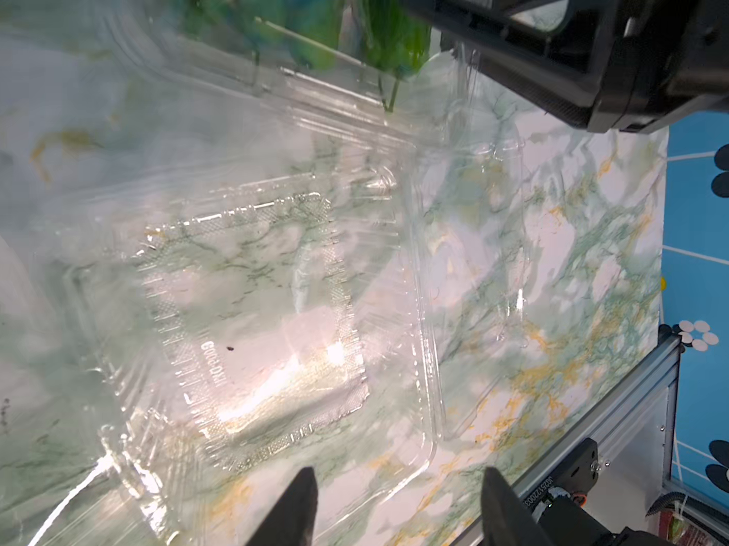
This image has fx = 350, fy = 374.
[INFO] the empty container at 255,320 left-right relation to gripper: left
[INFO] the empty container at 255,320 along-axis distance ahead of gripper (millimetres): 100
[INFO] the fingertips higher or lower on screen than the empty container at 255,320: lower
